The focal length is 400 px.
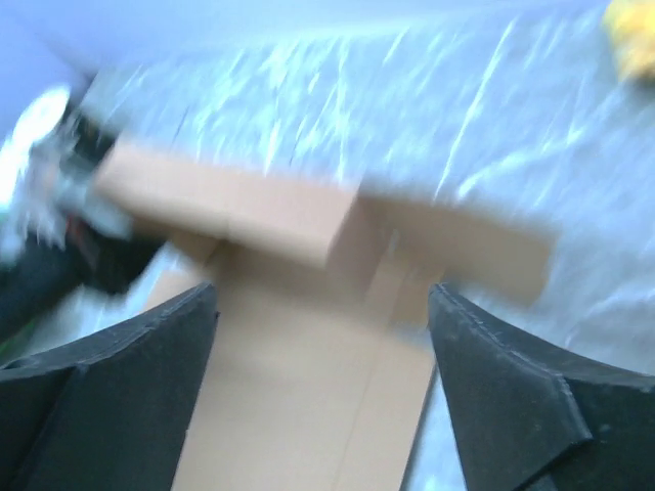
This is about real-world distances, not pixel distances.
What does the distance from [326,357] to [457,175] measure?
0.253 metres

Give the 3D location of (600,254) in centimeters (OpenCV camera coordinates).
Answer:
(25.6, 1.0, 38.5)

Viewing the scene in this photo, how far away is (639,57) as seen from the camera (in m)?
0.407

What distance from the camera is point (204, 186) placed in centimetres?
31.8

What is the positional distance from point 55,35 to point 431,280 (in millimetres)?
839

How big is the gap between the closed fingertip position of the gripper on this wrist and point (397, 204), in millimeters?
147

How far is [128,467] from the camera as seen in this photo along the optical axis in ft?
0.285

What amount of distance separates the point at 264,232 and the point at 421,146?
286 mm

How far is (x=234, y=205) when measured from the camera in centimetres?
29.9

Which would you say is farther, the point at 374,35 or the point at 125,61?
the point at 125,61

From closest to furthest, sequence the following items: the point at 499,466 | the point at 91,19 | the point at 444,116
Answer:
the point at 499,466 → the point at 444,116 → the point at 91,19

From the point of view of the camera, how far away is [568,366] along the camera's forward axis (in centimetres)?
7.4

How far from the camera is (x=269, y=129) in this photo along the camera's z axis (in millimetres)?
584

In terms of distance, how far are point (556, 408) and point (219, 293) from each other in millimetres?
467

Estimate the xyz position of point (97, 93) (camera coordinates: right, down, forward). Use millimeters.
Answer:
(-453, -287, 761)

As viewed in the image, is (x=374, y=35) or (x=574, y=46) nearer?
(x=574, y=46)

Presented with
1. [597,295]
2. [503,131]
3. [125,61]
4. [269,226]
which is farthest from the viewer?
[125,61]

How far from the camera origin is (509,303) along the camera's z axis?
1.282 ft

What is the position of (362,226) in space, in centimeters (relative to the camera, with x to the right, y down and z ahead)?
(2.0, -1.2, 29.0)

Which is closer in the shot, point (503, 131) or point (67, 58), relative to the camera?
point (503, 131)

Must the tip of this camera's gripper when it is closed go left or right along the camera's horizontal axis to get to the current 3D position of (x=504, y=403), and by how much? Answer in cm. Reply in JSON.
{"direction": "right", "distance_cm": 3.9}

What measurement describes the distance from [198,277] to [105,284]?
0.490ft

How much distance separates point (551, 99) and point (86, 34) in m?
0.803

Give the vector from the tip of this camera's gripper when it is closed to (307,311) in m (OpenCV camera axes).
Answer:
(-0.025, 0.057, 0.299)

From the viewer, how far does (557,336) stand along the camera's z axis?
36.7 centimetres

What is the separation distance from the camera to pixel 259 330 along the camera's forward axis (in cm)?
45.6

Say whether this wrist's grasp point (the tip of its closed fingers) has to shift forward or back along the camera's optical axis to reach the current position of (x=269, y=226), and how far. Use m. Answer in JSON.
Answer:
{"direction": "forward", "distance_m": 0.131}
